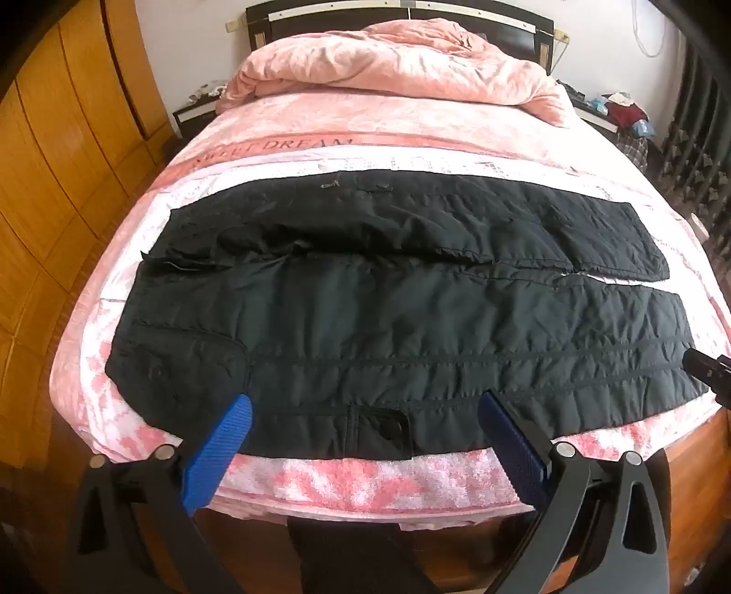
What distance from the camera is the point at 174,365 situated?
0.249 meters

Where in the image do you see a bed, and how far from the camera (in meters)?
(357, 485), 0.202 meters

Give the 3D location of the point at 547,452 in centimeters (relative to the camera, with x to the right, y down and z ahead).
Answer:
(5.6, 4.4, 6.5)

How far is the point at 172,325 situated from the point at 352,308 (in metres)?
0.215

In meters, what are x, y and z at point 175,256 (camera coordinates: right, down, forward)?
(-0.266, -0.077, 0.320)

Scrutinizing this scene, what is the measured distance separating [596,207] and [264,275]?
1.982ft

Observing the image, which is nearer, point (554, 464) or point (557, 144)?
point (554, 464)

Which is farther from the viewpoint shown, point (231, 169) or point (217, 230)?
point (231, 169)

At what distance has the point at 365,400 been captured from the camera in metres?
0.235

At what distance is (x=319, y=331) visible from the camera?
10.67 inches

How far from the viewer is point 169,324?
0.904ft

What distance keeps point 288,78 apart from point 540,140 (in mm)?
904

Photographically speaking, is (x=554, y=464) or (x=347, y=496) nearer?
(x=554, y=464)

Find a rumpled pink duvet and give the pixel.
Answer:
[402,64]

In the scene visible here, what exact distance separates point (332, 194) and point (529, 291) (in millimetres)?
283

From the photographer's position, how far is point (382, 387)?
0.241 meters

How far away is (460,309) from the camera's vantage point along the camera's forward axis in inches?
11.03

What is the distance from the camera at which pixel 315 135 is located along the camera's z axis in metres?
0.543

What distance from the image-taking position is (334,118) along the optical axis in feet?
1.990

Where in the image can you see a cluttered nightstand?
(612,110)
